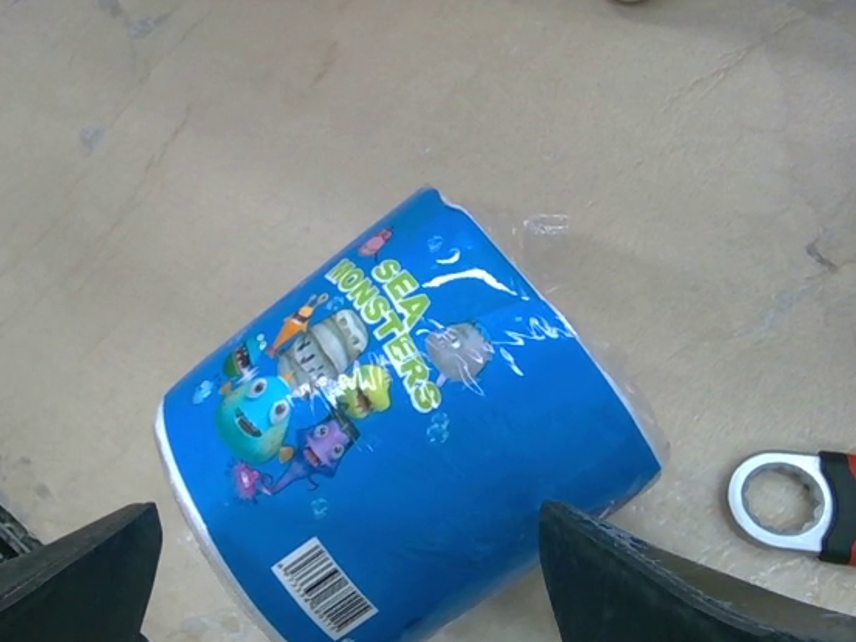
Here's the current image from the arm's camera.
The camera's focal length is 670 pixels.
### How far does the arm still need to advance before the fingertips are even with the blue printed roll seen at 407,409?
2 centimetres

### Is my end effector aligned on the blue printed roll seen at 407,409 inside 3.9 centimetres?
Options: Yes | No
Yes

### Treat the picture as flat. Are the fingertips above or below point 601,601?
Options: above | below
above

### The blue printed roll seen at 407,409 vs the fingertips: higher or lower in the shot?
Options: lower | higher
higher

